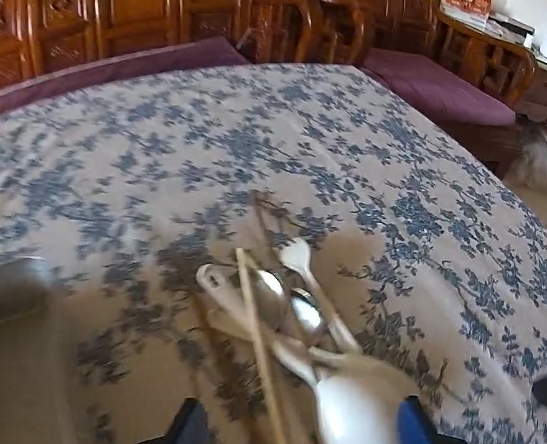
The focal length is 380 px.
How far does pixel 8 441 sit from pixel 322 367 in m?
0.218

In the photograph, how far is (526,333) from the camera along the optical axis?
275 millimetres

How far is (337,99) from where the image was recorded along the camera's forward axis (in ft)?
1.946

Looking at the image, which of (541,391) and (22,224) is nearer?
(541,391)

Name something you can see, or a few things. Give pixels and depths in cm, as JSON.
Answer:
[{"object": "blue-flowered tablecloth", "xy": [116, 183], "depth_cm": 37.8}, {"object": "large white spoon", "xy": [350, 414], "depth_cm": 18.8}]

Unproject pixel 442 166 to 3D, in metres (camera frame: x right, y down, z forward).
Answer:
(0.219, -0.082, 0.472)

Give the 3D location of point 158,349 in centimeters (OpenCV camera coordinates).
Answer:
(-7.9, 8.3, 24.1)

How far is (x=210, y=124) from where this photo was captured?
48.5cm

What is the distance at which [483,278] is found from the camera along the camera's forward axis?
320mm

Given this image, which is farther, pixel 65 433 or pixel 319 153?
pixel 319 153

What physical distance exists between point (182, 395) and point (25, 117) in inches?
21.32

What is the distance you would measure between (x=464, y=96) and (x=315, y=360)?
1.080 meters

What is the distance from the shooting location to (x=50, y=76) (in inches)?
39.13

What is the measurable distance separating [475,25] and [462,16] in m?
0.077

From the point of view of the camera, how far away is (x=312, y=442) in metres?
0.199

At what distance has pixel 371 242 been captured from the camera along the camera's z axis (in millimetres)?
338

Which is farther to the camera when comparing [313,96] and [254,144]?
[313,96]

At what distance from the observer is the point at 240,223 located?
1.123 ft
